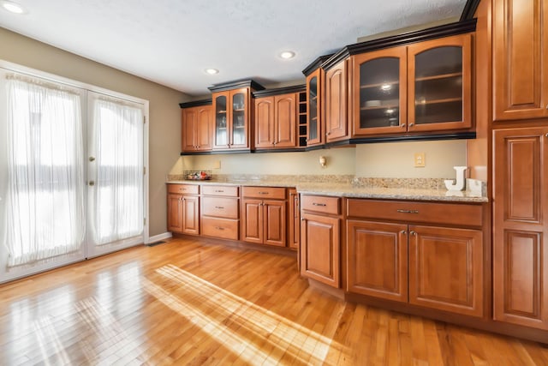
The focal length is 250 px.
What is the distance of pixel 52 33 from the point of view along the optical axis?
2484mm

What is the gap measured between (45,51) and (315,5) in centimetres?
285

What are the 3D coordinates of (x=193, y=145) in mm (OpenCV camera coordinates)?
(-1368, -644, 4281)

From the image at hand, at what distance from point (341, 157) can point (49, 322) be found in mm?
3255

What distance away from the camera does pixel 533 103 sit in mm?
1533

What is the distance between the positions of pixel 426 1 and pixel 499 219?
1772mm

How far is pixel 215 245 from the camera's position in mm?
3738

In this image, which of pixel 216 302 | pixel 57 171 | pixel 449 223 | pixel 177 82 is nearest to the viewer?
pixel 449 223

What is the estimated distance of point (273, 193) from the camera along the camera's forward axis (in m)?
3.30

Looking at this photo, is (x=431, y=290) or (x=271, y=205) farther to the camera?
(x=271, y=205)

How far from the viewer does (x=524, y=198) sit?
156 centimetres

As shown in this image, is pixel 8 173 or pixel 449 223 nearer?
pixel 449 223

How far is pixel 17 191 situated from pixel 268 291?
264cm

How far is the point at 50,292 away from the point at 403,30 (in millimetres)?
4064

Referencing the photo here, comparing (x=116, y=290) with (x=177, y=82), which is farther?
(x=177, y=82)

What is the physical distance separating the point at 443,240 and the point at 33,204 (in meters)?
3.75

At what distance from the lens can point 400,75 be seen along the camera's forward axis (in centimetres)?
219

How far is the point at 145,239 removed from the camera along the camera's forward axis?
12.3 ft

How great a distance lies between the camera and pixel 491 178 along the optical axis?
1643mm

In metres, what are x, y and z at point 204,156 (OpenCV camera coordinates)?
(-1.28, -0.49, 4.58)

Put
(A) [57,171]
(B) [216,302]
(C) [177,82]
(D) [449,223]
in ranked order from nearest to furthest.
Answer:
1. (D) [449,223]
2. (B) [216,302]
3. (A) [57,171]
4. (C) [177,82]

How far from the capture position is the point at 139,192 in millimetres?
3656

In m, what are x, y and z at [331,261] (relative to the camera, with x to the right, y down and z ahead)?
(0.49, 0.66, 2.14)
